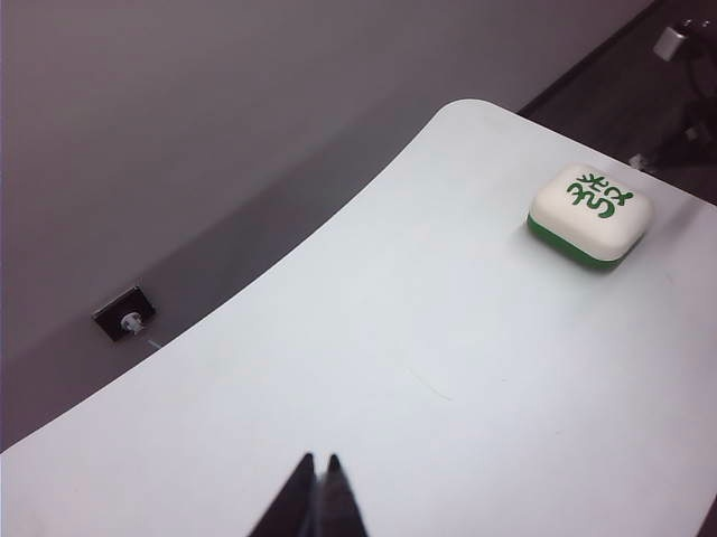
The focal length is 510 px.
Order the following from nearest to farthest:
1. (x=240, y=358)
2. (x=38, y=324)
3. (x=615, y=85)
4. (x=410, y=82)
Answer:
(x=240, y=358) < (x=38, y=324) < (x=410, y=82) < (x=615, y=85)

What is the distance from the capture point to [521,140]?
2.149ft

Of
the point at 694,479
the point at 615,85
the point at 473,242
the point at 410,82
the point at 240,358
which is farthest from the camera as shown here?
the point at 615,85

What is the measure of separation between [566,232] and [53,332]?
76.2 centimetres

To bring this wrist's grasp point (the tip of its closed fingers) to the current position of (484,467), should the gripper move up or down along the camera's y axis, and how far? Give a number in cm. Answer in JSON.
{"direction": "down", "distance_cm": 12.3}

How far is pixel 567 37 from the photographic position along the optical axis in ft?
5.25

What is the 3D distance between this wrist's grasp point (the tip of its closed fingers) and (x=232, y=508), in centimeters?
36.3

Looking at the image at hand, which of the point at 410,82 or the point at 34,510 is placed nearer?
the point at 34,510

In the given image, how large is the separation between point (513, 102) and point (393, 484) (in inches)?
56.50

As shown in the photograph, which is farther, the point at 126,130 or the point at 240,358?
the point at 126,130

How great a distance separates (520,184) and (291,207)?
55.9 centimetres

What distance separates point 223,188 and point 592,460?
0.70 metres

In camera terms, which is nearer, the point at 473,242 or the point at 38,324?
the point at 473,242

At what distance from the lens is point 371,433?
17.25 inches

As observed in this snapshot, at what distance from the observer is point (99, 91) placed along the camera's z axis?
63.2cm

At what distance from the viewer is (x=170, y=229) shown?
85.3cm

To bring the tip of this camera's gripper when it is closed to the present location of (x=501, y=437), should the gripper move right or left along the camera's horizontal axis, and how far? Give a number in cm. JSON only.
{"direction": "right", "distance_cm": 12.1}

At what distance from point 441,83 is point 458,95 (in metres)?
0.12

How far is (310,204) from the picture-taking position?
3.588 ft

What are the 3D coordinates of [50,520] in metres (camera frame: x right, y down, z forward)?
(-0.256, 0.203, 0.410)

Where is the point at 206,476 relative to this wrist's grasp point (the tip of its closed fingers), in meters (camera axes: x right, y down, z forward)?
(-0.125, 0.134, 0.330)

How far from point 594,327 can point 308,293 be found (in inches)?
11.13

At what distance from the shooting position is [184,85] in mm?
716

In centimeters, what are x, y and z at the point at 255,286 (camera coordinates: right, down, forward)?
(-11.8, 1.8, 53.7)

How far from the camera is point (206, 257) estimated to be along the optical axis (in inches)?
37.55

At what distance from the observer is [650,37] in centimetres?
203.6

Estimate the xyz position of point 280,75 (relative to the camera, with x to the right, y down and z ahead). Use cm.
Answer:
(-14.3, -31.8, 83.4)
